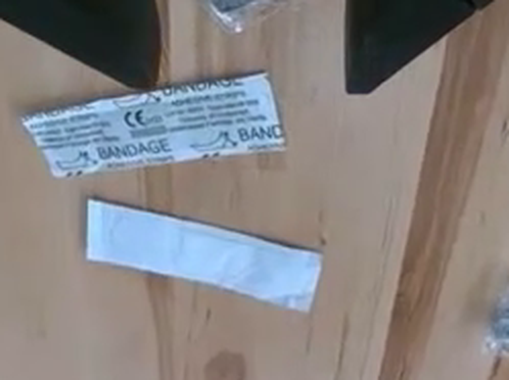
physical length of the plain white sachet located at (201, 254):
4 inches
